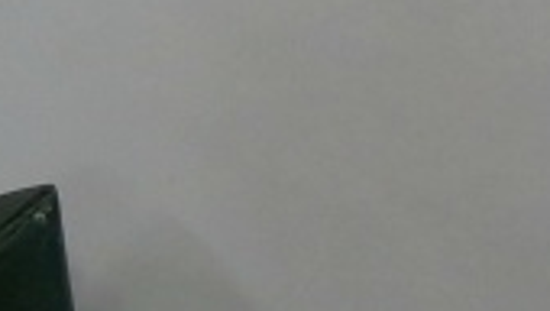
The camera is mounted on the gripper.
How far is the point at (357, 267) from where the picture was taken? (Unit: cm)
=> The depth is 11.1 centimetres.
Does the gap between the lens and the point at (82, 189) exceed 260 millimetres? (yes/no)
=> No
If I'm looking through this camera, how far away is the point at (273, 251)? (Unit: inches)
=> That's 4.5 inches.
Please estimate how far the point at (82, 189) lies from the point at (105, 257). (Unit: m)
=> About 0.013 metres.
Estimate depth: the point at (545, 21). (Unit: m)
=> 0.126 metres, roughly.
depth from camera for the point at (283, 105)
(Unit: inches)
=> Approximately 4.9 inches.
